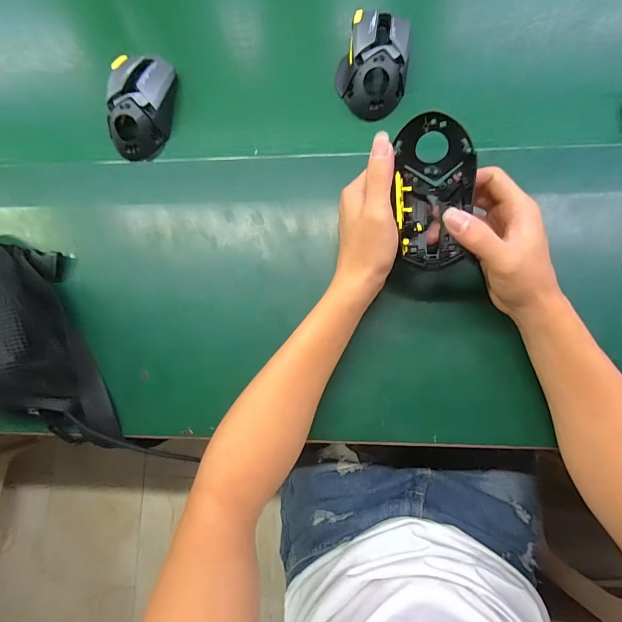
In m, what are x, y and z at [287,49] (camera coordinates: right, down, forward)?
(-0.074, -0.800, 1.080)

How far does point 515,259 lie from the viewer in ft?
0.854

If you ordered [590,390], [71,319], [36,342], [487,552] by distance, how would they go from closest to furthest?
[590,390] < [36,342] < [71,319] < [487,552]

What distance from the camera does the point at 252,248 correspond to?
14.72 inches

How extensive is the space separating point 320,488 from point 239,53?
1.174 metres

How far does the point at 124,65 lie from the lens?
38.4 cm

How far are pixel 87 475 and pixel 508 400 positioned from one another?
49.75 inches

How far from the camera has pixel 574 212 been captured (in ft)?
1.159

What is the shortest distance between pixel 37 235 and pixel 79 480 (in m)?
1.029

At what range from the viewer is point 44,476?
1040 millimetres

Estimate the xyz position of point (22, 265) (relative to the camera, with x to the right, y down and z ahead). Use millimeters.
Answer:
(-296, -47, 362)

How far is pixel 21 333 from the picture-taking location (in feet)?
1.048

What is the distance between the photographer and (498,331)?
33.1cm

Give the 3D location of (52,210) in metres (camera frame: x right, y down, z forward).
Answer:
(-0.290, -0.113, 0.396)

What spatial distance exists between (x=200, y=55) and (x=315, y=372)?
1.089 m

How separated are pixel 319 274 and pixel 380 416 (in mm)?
156

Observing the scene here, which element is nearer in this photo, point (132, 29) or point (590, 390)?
point (590, 390)

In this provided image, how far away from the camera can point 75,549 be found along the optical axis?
113.0 centimetres

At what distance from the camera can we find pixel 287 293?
1.200 feet

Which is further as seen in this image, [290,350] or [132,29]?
[132,29]

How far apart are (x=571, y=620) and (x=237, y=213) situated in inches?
40.26

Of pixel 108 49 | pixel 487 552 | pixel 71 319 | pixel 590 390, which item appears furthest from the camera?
pixel 108 49

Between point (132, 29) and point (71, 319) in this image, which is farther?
point (132, 29)
